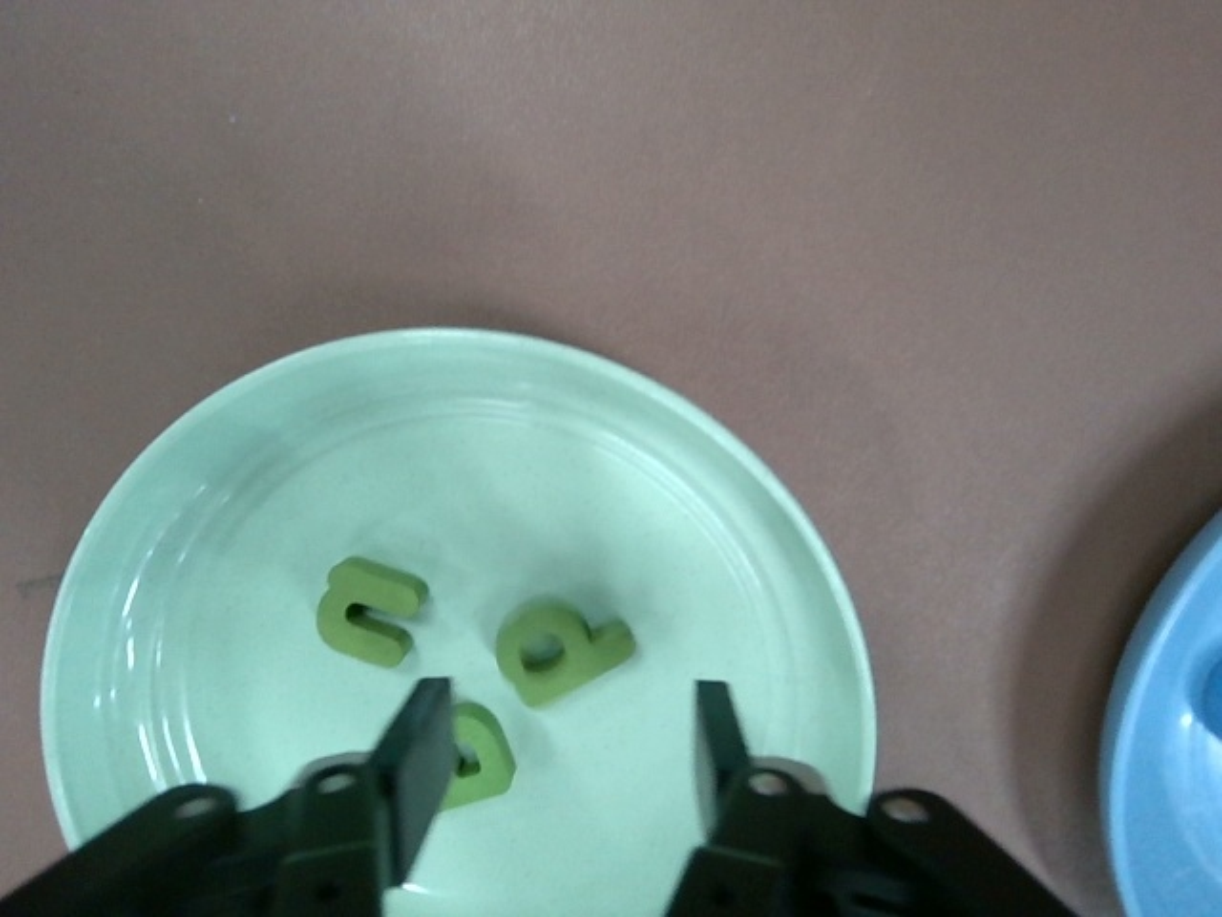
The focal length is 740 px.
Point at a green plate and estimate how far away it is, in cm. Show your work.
Pixel: (230, 516)
Edges: (50, 623), (858, 623)
Apparent size = 858 − 50 = 808 px
True size ≈ 18.6 cm
Distance from the camera = focal length × true size ÷ apparent size = 740 × 18.6 ÷ 808 = 17.0 cm
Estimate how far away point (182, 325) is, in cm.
18.7
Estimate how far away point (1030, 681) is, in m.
0.197
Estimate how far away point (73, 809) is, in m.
0.179
